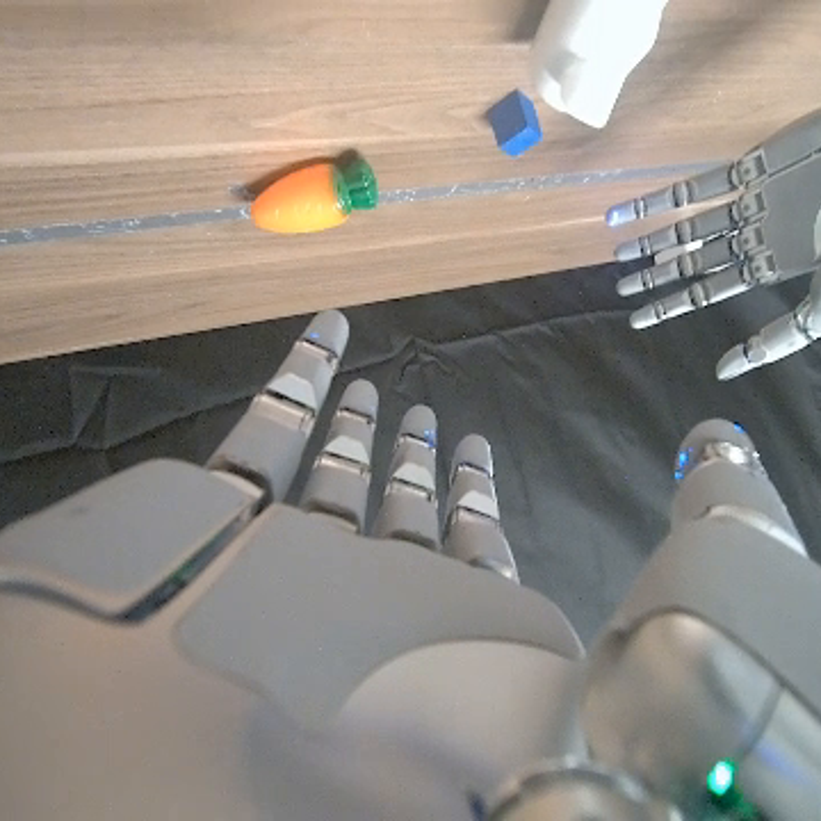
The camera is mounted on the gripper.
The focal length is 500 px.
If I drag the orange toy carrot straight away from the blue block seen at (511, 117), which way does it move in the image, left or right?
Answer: left
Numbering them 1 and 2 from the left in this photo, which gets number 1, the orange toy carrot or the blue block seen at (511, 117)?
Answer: the orange toy carrot
